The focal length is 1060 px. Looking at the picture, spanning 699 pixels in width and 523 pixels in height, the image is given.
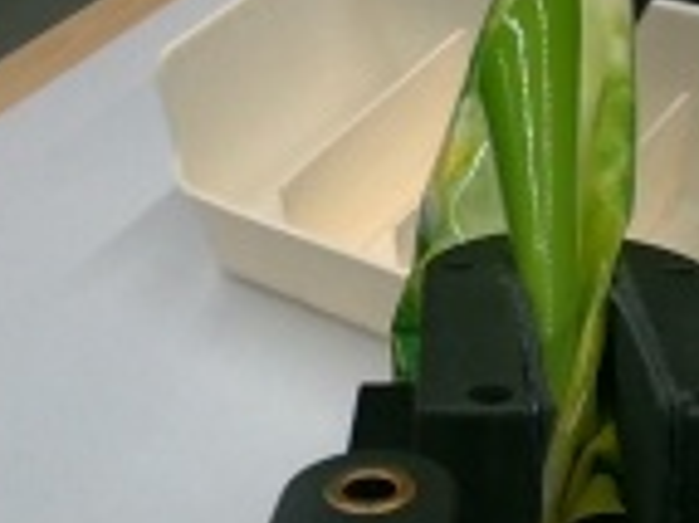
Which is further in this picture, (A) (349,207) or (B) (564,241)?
(A) (349,207)

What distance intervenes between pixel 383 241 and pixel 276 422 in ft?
0.324

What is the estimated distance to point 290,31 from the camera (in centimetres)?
47.3

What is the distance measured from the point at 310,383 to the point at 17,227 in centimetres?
17.9

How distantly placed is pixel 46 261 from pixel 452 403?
426 millimetres

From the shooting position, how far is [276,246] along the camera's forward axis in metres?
0.407

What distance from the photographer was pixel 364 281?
38.8 cm

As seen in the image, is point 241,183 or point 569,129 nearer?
point 569,129

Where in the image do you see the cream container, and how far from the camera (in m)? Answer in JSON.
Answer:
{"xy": [266, 61], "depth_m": 0.464}

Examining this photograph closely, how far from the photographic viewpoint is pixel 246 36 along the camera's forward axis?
454mm

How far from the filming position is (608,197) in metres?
0.110

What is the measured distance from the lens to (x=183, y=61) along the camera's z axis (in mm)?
430

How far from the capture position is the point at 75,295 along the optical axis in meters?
0.465

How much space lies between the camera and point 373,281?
0.384 m

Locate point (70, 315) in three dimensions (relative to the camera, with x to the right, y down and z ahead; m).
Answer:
(-0.113, 0.023, 0.456)

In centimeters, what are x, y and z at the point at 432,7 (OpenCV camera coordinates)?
(3.7, -10.8, 46.9)

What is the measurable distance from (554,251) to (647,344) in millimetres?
18

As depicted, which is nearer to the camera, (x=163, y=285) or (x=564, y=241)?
(x=564, y=241)
